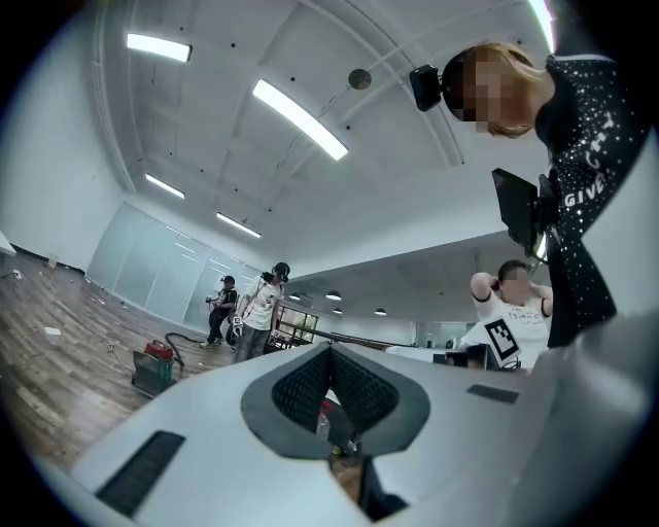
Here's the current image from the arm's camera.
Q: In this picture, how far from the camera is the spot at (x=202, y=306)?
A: 12.0 ft.
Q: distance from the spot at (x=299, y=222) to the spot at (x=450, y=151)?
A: 13.0 ft.
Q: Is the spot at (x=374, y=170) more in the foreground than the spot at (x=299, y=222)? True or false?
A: True.
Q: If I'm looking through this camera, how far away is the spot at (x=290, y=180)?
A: 10.5 ft.
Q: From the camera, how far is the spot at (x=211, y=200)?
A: 12.9 ft.
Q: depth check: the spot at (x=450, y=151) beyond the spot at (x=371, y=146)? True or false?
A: False.
